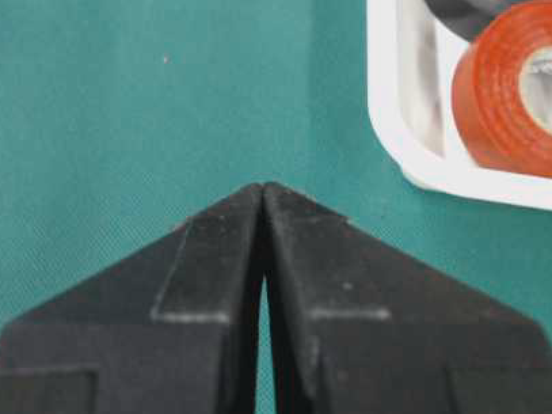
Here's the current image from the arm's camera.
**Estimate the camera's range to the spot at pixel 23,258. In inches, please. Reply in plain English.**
The camera sees the spot at pixel 23,258 at a depth of 11.2 in.

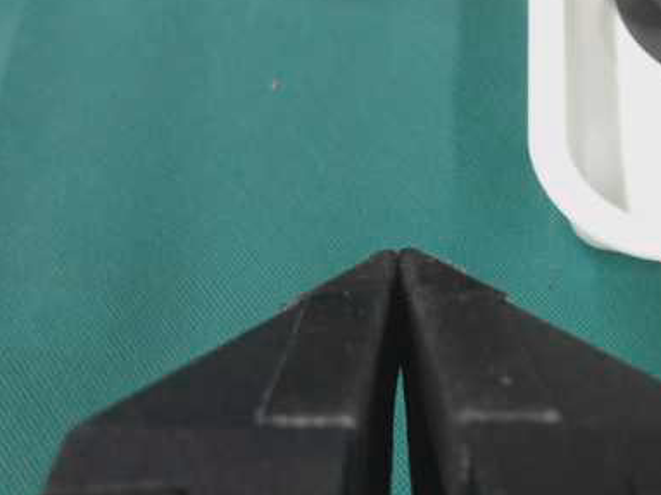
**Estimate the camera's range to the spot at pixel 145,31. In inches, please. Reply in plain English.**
The camera sees the spot at pixel 145,31 at a depth of 13.5 in.

